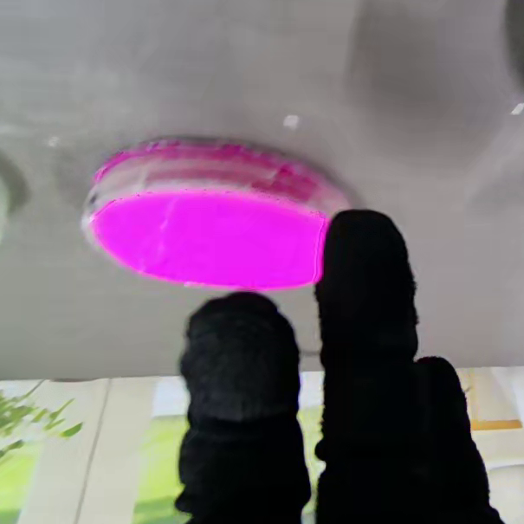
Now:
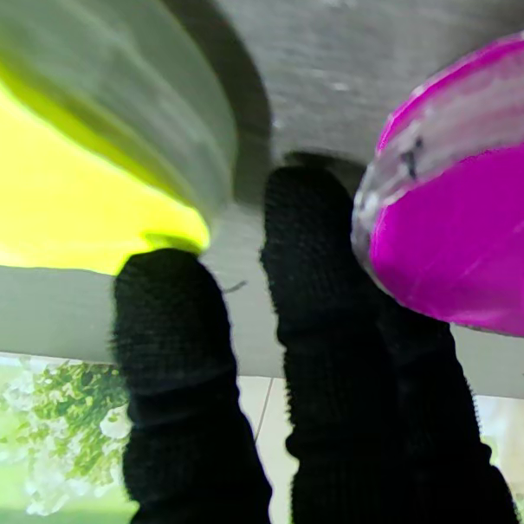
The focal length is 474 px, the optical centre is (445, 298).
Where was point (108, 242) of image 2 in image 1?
out of view
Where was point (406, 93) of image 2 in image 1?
[92, 168]
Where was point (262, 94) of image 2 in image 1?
[16, 170]
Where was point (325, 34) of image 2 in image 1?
[38, 148]
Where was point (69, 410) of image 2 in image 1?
out of view
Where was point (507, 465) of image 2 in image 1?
hidden
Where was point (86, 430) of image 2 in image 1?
out of view
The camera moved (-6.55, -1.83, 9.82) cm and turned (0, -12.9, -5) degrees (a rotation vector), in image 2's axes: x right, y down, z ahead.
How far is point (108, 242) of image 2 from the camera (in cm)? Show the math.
Match in image 1: out of view, so can't triangulate
Depth: about 8.2 cm
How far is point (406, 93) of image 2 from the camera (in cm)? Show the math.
Match in image 1: (92, 168)
Lens distortion: small
Without the rotation = (92, 168) rotated by (0, 12.9, 5) degrees = (247, 161)
Parallax in x = 247 - 406 = -159 px
Pixels from centre = 247 - 445 = -198 px
Depth = (focal length * move right - pixels from centre * move ahead) / parallax = (474 * (-6.55) - (-198) * 9.82) / (-159) = (-3104.7 - (-1944.36)) / (-159) = -1160.34 / (-159) = 7.3 cm
